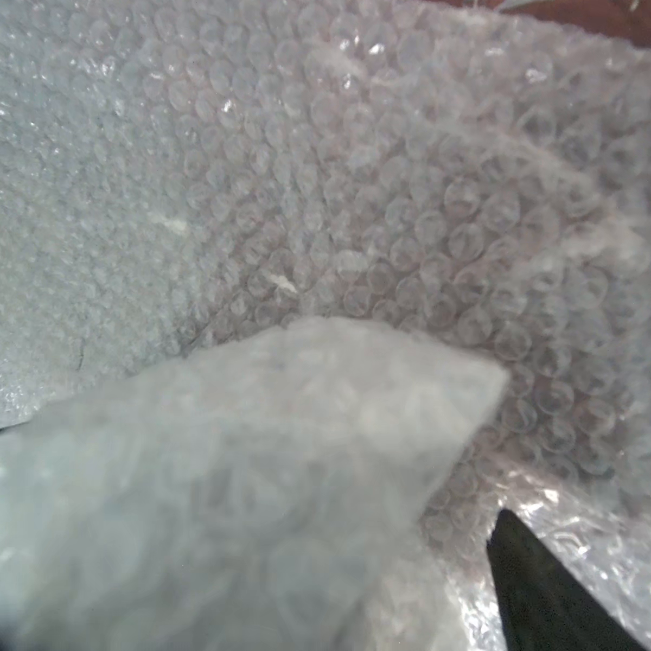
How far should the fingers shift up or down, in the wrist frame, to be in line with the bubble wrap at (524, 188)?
Up: 7.4 cm.
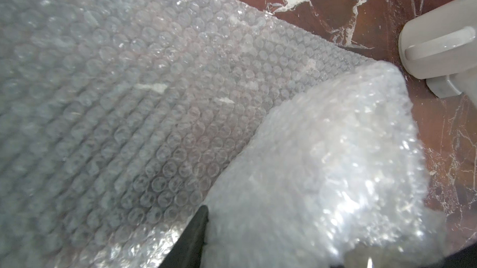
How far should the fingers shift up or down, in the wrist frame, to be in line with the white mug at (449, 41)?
Up: 6.6 cm.
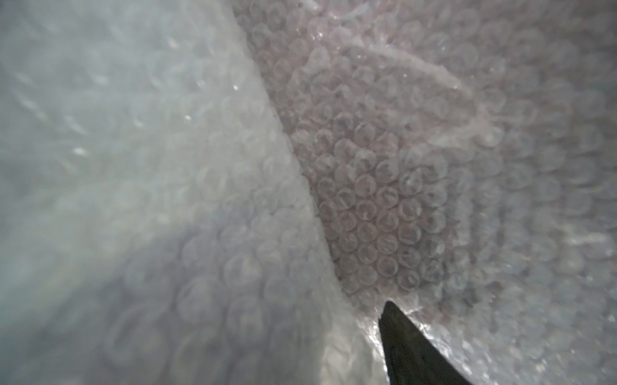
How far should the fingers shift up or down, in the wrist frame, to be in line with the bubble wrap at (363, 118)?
Up: 7.1 cm.
